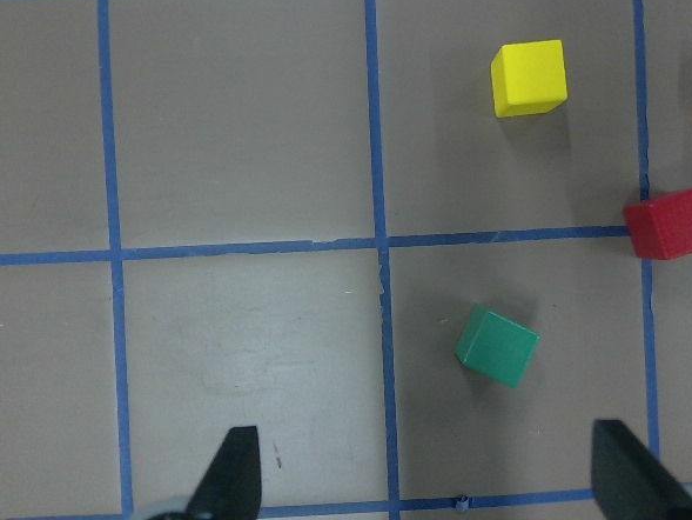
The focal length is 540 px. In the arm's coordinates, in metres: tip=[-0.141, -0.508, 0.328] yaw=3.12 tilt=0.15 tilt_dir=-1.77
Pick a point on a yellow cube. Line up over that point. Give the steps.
Yellow cube: at (529, 75)
Spot straight below the gripper: (386, 317)
Offset right in the image ≈ 0.119 m
Offset up in the image ≈ 0.200 m
Image right, in the arm's axes = (cos(yaw), sin(yaw)) = (cos(3.12), sin(3.12)) = (-1.000, 0.022)
Image up, in the arm's axes = (-sin(yaw), cos(yaw)) = (-0.022, -1.000)
Move = offset right * image right + offset up * image up = 0.119 * (-1.000, 0.022) + 0.200 * (-0.022, -1.000) = (-0.123, -0.197) m
New position = tip + move = (-0.141, -0.508) + (-0.123, -0.197) = (-0.264, -0.705) m
Length of the move = sqrt((-0.123)^2 + (-0.197)^2) = 0.232 m
Lined up before moving (within 0.02 m)? 0.232 >= 0.02, so no
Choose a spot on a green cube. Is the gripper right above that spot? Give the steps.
Green cube: at (497, 348)
Spot straight below the gripper: (386, 317)
Offset right in the image ≈ 0.088 m
Offset up in the image ≈ -0.021 m
Image right, in the arm's axes = (cos(yaw), sin(yaw)) = (cos(3.12), sin(3.12)) = (-1.000, 0.022)
Image up, in the arm's axes = (-sin(yaw), cos(yaw)) = (-0.022, -1.000)
Move = offset right * image right + offset up * image up = 0.088 * (-1.000, 0.022) + (-0.021) * (-0.022, -1.000) = (-0.088, 0.023) m
New position = tip + move = (-0.141, -0.508) + (-0.088, 0.023) = (-0.229, -0.485) m
Length of the move = sqrt((-0.088)^2 + 0.023^2) = 0.091 m
Lined up (within 0.02 m)? 0.091 >= 0.02, so no
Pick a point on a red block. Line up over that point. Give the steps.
Red block: at (672, 226)
Spot straight below the gripper: (386, 317)
Offset right in the image ≈ 0.235 m
Offset up in the image ≈ 0.075 m
Image right, in the arm's axes = (cos(yaw), sin(yaw)) = (cos(3.12), sin(3.12)) = (-1.000, 0.022)
Image up, in the arm's axes = (-sin(yaw), cos(yaw)) = (-0.022, -1.000)
Move = offset right * image right + offset up * image up = 0.235 * (-1.000, 0.022) + 0.075 * (-0.022, -1.000) = (-0.237, -0.070) m
New position = tip + move = (-0.141, -0.508) + (-0.237, -0.070) = (-0.378, -0.578) m
Length of the move = sqrt((-0.237)^2 + (-0.070)^2) = 0.247 m
Lined up before moving (within 0.02 m)? 0.247 >= 0.02, so no
